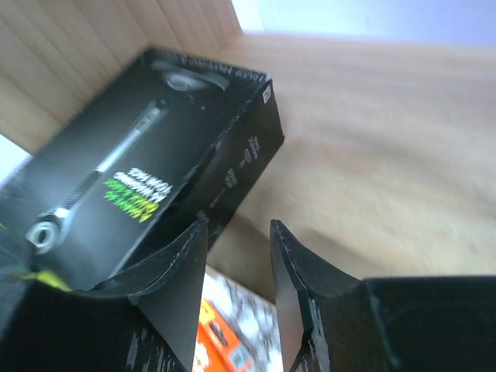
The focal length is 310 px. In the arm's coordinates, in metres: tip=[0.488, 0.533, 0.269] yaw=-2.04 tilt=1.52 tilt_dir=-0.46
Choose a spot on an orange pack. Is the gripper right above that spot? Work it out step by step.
Orange pack: at (219, 352)
Where the gripper would land: (250, 247)
Offset right in the image ≈ -0.095 m
Offset up in the image ≈ -0.019 m
Image right, in the arm's axes = (cos(yaw), sin(yaw)) = (cos(-2.04), sin(-2.04)) = (-0.452, -0.892)
Image up, in the arm's axes = (-sin(yaw), cos(yaw)) = (0.892, -0.452)
Move = offset right × image right + offset up × image up = -0.095 × (-0.452, -0.892) + (-0.019) × (0.892, -0.452) = (0.026, 0.093) m
Goal = tip + move = (0.488, 0.533) + (0.026, 0.093) = (0.514, 0.626) m
Length of the move = √(0.026² + 0.093²) = 0.097 m
Lined up (within 0.02 m)? 0.097 ≥ 0.02, so no
